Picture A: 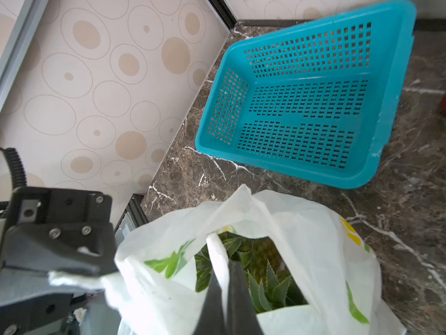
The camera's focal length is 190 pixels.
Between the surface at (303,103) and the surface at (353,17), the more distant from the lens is the surface at (303,103).
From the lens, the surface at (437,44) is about 29.7 centimeters away.
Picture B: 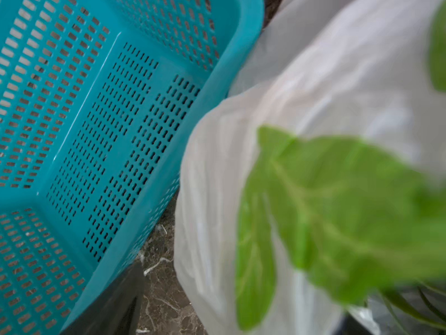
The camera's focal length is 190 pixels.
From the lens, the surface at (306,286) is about 7.6 centimeters away.
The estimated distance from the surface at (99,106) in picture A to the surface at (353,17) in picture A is 65.3 centimeters.
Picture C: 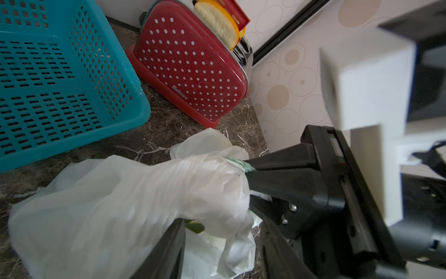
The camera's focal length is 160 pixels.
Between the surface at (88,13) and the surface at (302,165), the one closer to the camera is the surface at (302,165).
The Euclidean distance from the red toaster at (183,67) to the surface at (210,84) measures 6.7 centimeters.
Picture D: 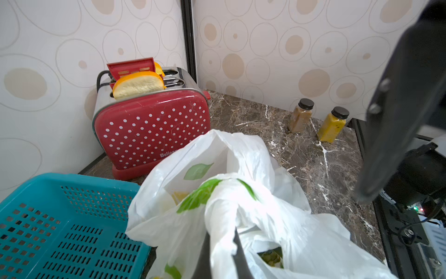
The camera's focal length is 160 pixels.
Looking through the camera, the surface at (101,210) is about 31.6 centimeters away.
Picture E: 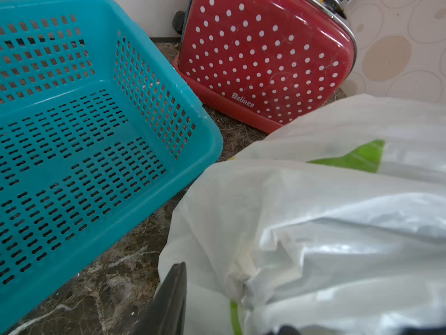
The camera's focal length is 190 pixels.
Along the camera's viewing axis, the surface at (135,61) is 25.0 centimeters out.
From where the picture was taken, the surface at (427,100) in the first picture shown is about 28.8 centimeters away.
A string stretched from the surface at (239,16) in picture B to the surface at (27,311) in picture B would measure 31.7 centimeters.
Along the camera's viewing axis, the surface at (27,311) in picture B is 18.3 centimeters out.
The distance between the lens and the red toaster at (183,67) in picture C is 33.4 centimeters.
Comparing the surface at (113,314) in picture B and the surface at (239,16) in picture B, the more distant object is the surface at (239,16) in picture B.
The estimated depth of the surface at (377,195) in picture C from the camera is 8.3 centimeters.
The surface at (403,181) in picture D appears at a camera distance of 34.7 centimeters.
